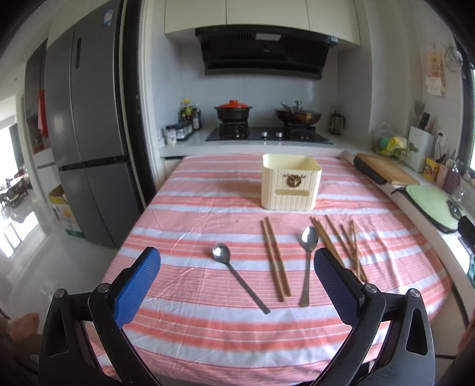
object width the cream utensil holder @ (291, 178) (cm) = 15
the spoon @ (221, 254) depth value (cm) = 35
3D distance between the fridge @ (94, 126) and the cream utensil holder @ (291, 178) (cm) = 106
